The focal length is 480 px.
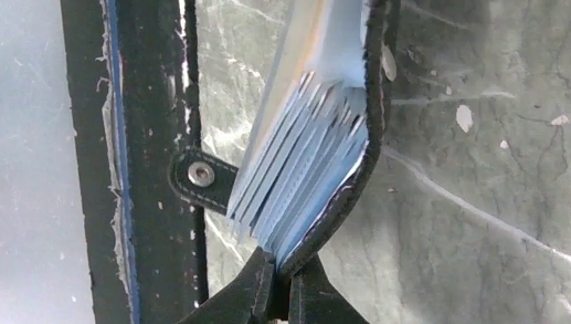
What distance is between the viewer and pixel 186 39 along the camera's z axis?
244 millimetres

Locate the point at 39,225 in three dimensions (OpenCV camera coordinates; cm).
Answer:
(-19.5, 5.0, 38.4)

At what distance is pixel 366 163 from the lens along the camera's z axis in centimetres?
10.4

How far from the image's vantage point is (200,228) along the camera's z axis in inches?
10.19

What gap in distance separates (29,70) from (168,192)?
170mm

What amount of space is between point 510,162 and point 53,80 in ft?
0.976

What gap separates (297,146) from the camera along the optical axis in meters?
0.115

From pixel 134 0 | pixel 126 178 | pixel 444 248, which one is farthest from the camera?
pixel 126 178

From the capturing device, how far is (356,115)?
0.105 metres

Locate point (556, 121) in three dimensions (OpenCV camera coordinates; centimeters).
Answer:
(8.0, -1.2, 13.8)

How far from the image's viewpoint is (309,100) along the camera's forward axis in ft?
0.371

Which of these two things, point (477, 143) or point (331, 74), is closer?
point (331, 74)

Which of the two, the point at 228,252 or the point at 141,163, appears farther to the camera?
the point at 141,163

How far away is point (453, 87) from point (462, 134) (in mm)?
16

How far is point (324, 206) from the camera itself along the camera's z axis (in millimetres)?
110

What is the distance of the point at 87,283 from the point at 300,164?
0.284 meters

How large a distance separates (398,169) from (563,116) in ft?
0.188

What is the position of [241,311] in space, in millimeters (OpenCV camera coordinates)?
(-8, 27, 87)

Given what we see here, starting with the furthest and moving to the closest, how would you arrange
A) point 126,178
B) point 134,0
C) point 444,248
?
1. point 126,178
2. point 134,0
3. point 444,248

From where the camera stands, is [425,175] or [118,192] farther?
[118,192]

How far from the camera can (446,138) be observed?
161 mm

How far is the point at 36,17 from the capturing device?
1.101ft

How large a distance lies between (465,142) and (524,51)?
0.107 feet
